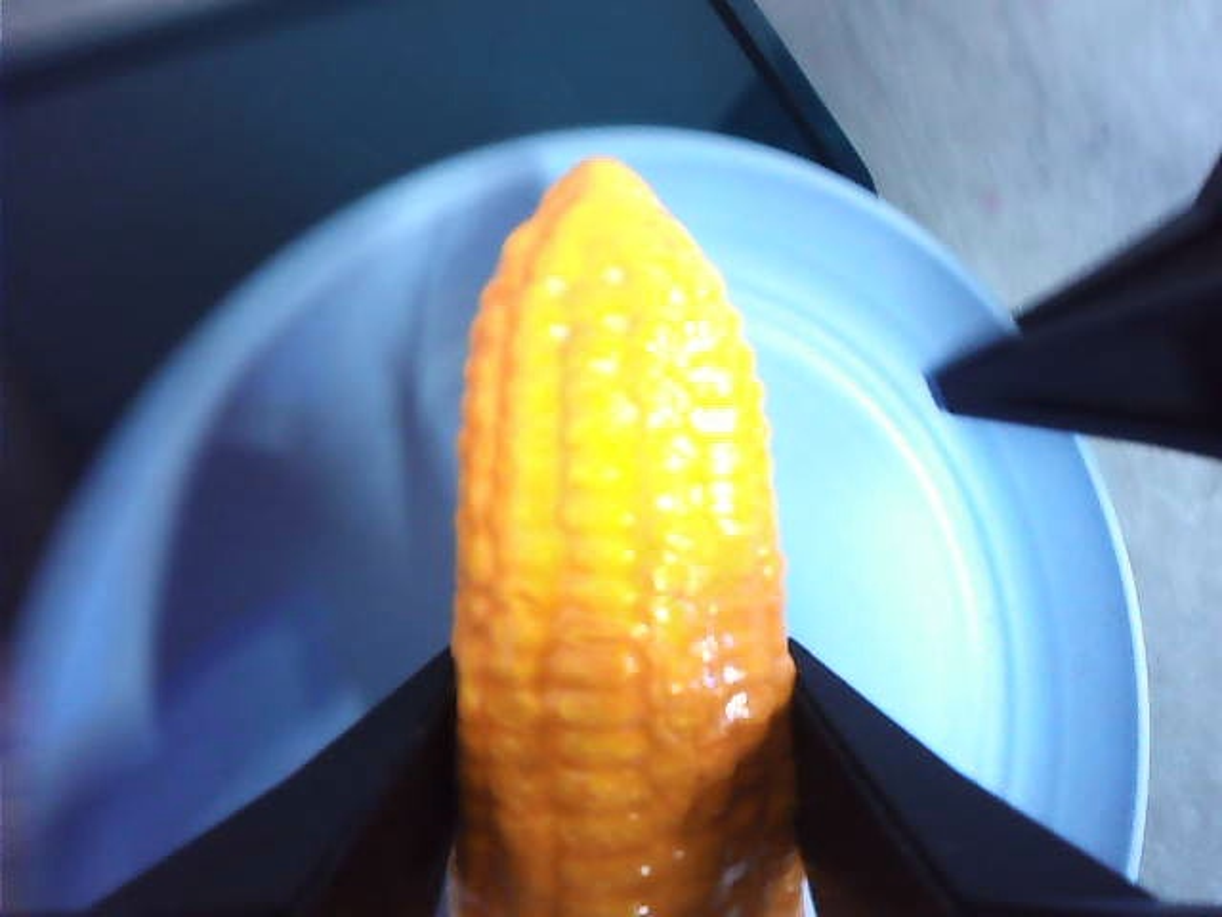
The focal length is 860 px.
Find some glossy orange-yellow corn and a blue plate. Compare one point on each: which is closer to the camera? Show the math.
Glossy orange-yellow corn: at (623, 574), depth: about 8.8 cm
Blue plate: at (955, 574), depth: about 23.1 cm
Comparison: 8.8 < 23.1
Answer: glossy orange-yellow corn
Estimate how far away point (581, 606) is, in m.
0.088
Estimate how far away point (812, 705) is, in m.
0.101
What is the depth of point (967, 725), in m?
0.226
